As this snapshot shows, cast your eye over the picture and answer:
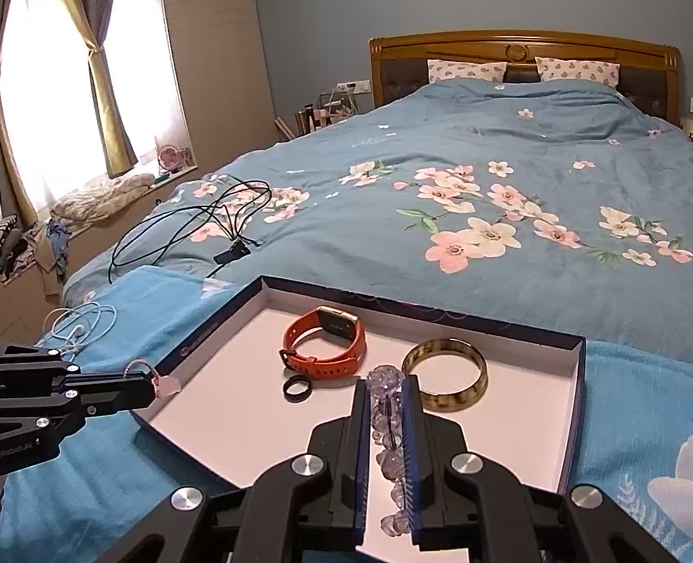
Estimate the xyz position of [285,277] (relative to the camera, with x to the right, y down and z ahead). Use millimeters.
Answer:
(-89, -7, 565)

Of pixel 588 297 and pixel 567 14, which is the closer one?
pixel 588 297

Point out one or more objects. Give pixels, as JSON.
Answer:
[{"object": "clear bead bracelet", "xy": [386, 427]}]

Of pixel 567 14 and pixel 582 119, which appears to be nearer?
pixel 582 119

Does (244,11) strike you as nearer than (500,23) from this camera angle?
No

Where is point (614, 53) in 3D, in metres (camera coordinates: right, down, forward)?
(1.318, -1.191, 1.374)

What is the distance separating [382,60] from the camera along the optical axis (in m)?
2.12

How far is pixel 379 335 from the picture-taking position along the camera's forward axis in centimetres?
32.2

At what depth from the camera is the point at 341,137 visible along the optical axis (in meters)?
1.38

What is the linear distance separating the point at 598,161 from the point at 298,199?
0.84m

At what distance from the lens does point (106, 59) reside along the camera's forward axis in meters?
1.85

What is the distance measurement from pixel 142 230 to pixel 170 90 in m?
1.71

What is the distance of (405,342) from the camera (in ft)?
1.01

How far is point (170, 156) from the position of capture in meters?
2.38

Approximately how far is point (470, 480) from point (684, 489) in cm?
20.6

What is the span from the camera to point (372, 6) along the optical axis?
2014mm

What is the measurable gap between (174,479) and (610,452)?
291 millimetres

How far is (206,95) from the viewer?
2.30 m
